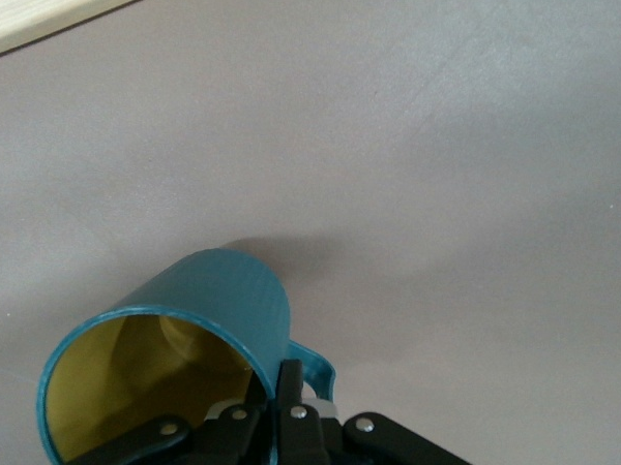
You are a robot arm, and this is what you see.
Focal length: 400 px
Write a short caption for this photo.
A black robot gripper holds a blue mug with a yellow inside over a plain grey surface.
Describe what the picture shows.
A blue mug with a yellow interior lies tilted toward the camera at a black gripper's fingers, against a smooth grey surface with a pale strip in the top left corner.
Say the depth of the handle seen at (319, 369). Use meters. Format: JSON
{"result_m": 0.200}
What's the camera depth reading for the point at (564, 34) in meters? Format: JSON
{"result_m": 0.222}
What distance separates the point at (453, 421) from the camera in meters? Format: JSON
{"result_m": 0.258}
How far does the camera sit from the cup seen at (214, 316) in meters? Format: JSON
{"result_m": 0.130}
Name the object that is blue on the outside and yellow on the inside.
It is a mug.
